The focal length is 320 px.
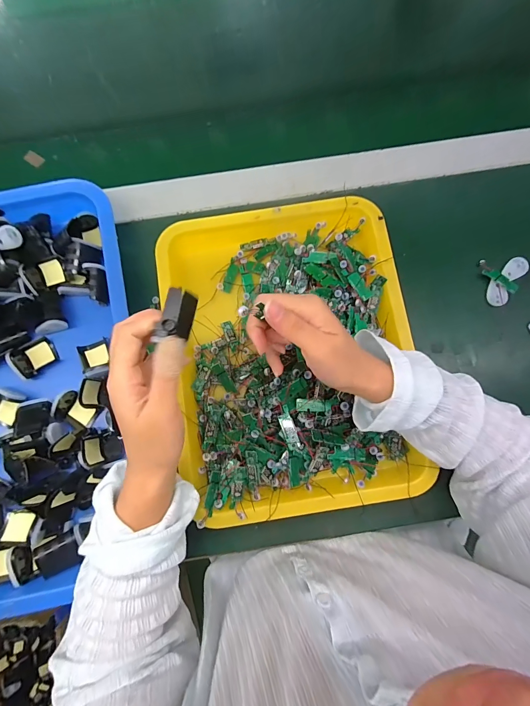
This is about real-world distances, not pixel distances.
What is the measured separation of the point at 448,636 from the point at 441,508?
5.90 inches

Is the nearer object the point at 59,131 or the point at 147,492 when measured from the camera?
the point at 147,492

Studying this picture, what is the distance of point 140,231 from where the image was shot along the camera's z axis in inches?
15.70

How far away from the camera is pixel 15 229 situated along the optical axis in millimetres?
338

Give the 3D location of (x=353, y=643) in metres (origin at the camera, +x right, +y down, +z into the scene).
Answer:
(0.060, 0.197, 0.214)

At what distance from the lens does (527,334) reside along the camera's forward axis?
368 mm

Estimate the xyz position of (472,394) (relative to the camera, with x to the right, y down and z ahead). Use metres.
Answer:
(0.177, 0.036, 0.269)

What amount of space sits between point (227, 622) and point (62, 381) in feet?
0.986

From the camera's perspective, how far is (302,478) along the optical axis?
1.051 feet

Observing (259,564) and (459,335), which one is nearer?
(259,564)

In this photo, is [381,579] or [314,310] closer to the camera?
[314,310]

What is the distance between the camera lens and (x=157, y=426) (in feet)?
0.688

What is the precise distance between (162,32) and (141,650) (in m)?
0.713

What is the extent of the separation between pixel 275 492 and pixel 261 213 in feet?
1.005

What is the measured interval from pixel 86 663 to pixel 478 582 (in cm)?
29.7

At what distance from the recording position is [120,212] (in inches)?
15.72

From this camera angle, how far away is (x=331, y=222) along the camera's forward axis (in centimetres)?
37.0

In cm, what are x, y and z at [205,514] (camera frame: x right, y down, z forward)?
(-5.8, 15.7, 30.7)

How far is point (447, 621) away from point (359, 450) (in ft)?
0.458

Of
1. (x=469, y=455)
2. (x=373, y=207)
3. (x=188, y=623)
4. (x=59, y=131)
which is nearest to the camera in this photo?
(x=469, y=455)

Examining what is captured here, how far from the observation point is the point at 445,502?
1.103ft

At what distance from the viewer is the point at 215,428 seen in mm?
338

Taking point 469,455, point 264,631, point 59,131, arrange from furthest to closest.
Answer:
point 59,131, point 469,455, point 264,631
